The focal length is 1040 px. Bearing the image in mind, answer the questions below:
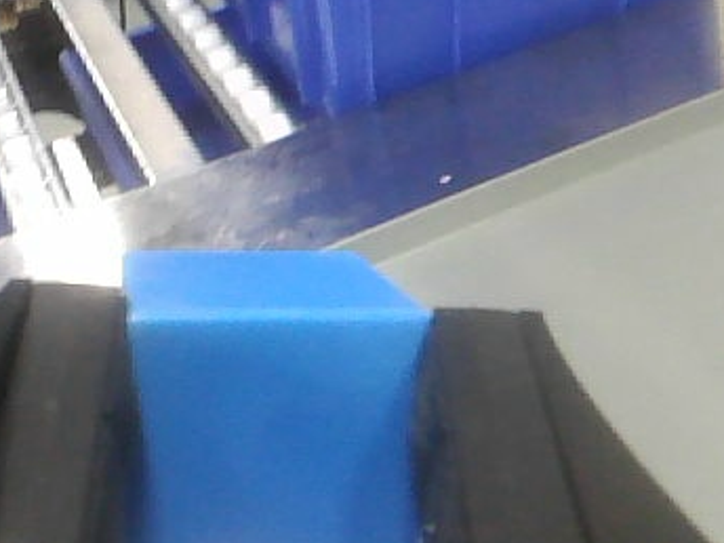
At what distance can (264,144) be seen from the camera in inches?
25.31

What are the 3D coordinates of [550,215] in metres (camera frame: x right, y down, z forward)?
(0.096, -0.029, 0.548)

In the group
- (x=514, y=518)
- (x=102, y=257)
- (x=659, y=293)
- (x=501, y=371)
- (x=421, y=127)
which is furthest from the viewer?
(x=421, y=127)

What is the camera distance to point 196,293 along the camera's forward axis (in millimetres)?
121

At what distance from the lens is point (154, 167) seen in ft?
2.117

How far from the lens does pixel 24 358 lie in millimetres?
108

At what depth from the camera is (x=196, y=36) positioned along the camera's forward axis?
80.0 centimetres

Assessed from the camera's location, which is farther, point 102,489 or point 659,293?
point 659,293

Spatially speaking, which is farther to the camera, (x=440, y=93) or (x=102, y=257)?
(x=440, y=93)

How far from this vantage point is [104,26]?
2.525ft

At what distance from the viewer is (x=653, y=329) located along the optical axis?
47.9 centimetres

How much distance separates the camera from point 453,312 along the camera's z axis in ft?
0.392

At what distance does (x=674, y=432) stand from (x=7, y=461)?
376 millimetres

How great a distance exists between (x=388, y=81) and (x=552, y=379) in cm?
58.4

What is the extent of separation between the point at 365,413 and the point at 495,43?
24.20 inches

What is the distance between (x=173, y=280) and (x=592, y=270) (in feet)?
1.337

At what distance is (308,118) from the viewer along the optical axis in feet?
2.361

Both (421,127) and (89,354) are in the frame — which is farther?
(421,127)

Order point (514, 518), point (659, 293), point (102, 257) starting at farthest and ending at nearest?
point (102, 257) > point (659, 293) > point (514, 518)

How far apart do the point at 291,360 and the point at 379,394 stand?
0.43 inches

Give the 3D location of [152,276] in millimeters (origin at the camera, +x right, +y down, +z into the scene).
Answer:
(-26, 1, 128)

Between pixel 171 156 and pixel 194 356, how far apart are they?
553 mm

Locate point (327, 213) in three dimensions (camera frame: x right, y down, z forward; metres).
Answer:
(-0.019, -0.032, 0.578)
